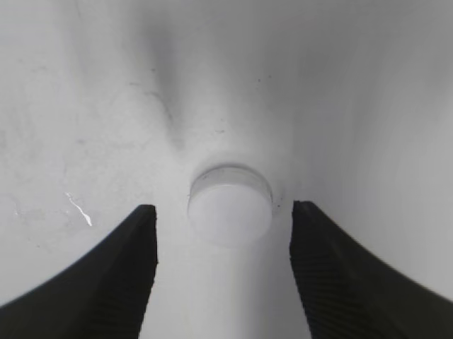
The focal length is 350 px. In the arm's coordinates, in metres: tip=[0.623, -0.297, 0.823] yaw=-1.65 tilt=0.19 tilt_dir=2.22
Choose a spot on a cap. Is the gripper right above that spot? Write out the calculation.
Cap: pixel (230, 205)
Where the gripper would land: (234, 173)
Offset right in the picture ≈ -0.002 m
Offset up in the picture ≈ -0.015 m
Picture right, in the arm's axes = (cos(yaw), sin(yaw)) = (cos(-1.65), sin(-1.65)) = (-0.079, -0.997)
Picture up, in the arm's axes = (-sin(yaw), cos(yaw)) = (0.997, -0.079)
Move = offset right × picture right + offset up × picture up = -0.002 × (-0.079, -0.997) + (-0.015) × (0.997, -0.079) = (-0.015, 0.003) m
New position = tip + move = (0.623, -0.297) + (-0.015, 0.003) = (0.608, -0.294) m
Length of the move = √((-0.015)² + 0.003²) = 0.015 m
Lined up (within 0.02 m)? 0.015 < 0.02, so yes
